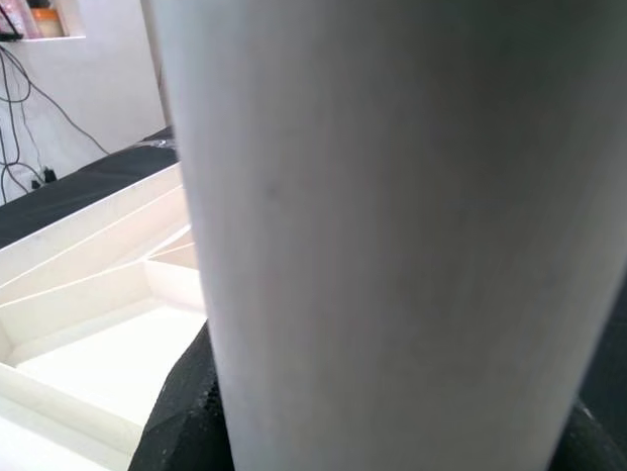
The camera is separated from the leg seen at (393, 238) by 1.8 inches.
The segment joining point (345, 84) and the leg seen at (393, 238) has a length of 0.7 inches.
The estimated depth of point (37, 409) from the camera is 7.8 inches.
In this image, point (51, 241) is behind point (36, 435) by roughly 4.8 inches.
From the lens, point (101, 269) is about 11.7 inches away.
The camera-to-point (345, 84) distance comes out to 1.6 inches.
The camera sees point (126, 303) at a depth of 10.7 inches.
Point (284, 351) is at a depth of 2.1 inches.
